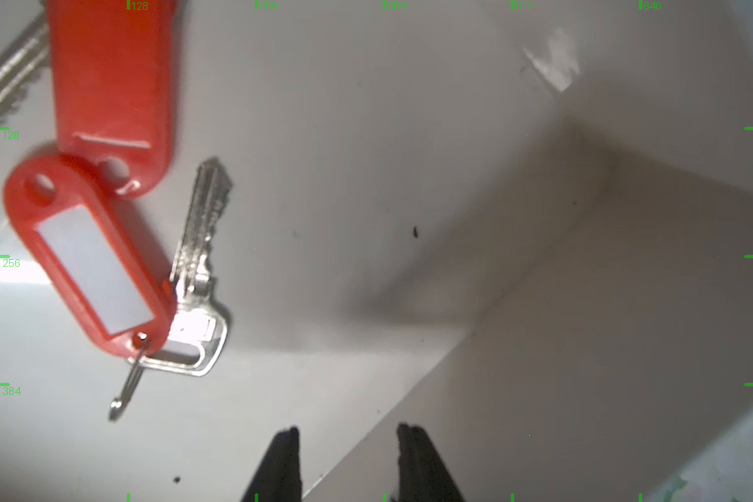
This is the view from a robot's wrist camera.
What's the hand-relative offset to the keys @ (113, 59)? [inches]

2.0 to the left, 2.8 up, 1.4 forward

